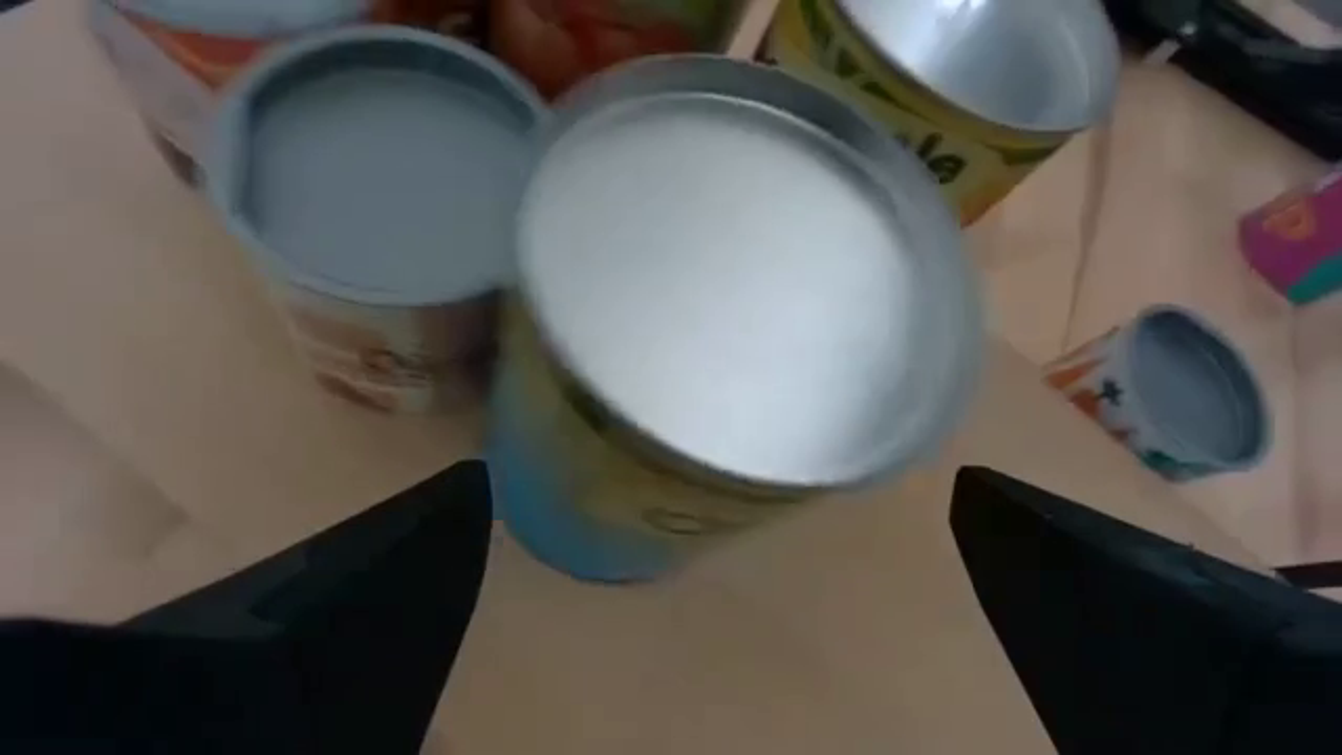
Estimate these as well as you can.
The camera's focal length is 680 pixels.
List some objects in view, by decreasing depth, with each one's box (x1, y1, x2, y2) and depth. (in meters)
1. small tin can: [1046, 306, 1271, 482]; 0.243 m
2. large tin can: [88, 0, 484, 182]; 0.125 m
3. small tin can: [208, 27, 545, 411]; 0.124 m
4. small tin can: [765, 0, 1120, 224]; 0.117 m
5. small tin can: [489, 55, 981, 581]; 0.084 m

